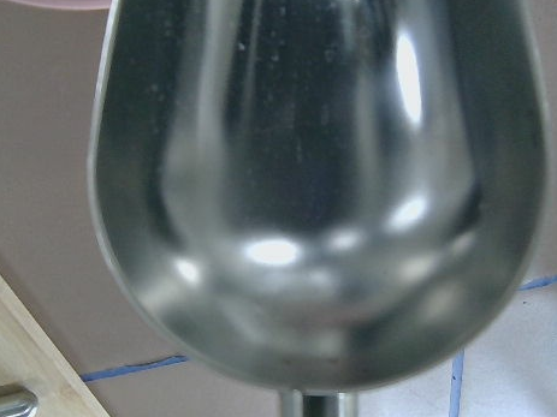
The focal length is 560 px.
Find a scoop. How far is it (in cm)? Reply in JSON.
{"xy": [318, 152], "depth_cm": 11.0}
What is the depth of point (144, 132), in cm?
11.0
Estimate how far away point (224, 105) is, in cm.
11.2
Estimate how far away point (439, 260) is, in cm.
10.2
